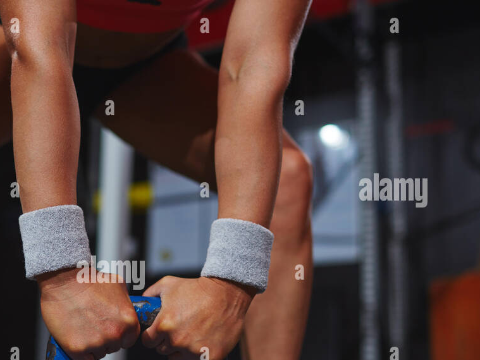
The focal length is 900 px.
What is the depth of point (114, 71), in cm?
135.8
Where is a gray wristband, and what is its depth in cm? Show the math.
Position in the image: (239, 252)
Edges: (212, 223), (267, 286)
Size in pixels = √((267 − 212)² + (286 − 223)²) = 84 px
Actual size ≈ 9.8 cm
Distance from the camera = focal length × actual size ÷ size in pixels = 900 × 9.8 ÷ 84 = 105.0 cm
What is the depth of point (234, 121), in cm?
110.5
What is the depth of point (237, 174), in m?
1.082
